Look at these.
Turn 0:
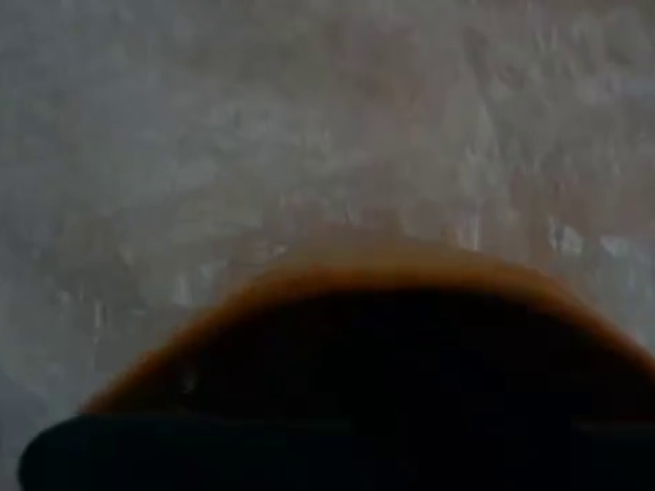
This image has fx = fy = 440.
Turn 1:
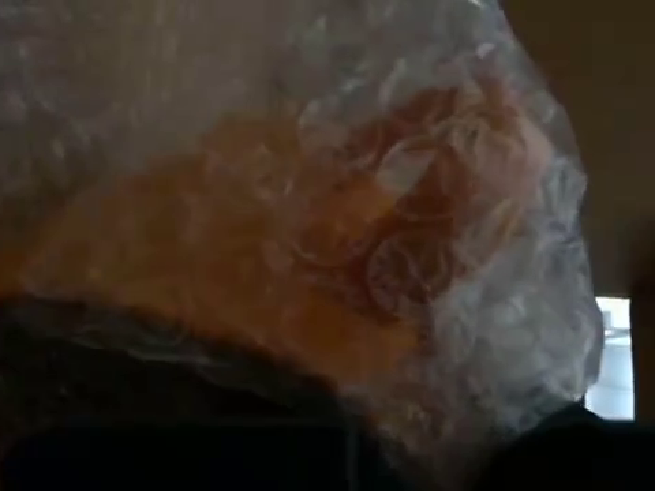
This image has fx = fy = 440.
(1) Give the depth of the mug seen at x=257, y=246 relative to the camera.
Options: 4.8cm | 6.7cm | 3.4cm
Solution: 6.7cm
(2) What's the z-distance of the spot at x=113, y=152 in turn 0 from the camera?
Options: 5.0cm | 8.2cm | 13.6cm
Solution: 13.6cm
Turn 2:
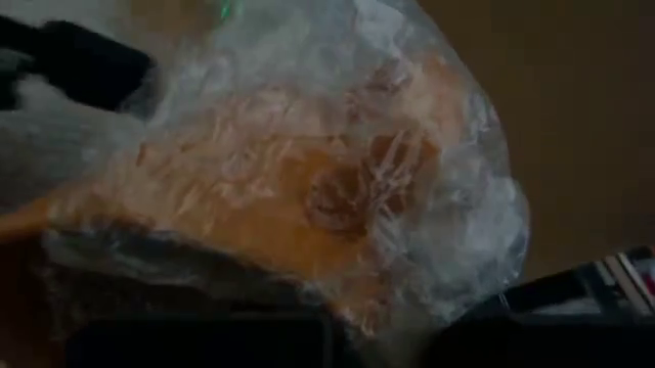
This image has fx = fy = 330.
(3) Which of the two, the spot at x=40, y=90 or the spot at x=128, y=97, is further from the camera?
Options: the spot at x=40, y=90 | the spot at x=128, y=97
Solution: the spot at x=40, y=90
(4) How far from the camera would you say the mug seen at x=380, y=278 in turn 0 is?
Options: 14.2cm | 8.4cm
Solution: 14.2cm
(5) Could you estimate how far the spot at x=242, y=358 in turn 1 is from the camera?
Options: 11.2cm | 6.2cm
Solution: 6.2cm
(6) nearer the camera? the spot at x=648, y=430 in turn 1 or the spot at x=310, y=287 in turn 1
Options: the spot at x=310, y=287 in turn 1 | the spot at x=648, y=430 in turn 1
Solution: the spot at x=648, y=430 in turn 1
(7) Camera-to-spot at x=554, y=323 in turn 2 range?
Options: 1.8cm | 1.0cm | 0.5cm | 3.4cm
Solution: 3.4cm
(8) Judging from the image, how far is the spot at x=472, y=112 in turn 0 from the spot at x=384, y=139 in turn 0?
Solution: 2.9cm
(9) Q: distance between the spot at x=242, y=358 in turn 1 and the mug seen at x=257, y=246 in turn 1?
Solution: 1.6cm
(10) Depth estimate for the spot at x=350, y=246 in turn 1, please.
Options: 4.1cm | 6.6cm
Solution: 6.6cm
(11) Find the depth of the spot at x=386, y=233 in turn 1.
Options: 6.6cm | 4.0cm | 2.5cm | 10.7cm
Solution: 6.6cm
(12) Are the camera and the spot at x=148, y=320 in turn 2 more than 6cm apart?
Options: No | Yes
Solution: No
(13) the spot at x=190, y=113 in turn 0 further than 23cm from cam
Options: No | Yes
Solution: No
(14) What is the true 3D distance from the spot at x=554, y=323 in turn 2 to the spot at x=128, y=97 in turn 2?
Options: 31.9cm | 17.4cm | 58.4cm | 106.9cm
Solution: 17.4cm
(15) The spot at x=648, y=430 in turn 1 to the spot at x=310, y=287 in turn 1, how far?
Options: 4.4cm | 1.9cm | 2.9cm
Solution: 4.4cm
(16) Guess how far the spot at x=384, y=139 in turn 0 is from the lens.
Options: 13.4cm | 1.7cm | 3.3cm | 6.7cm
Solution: 13.4cm
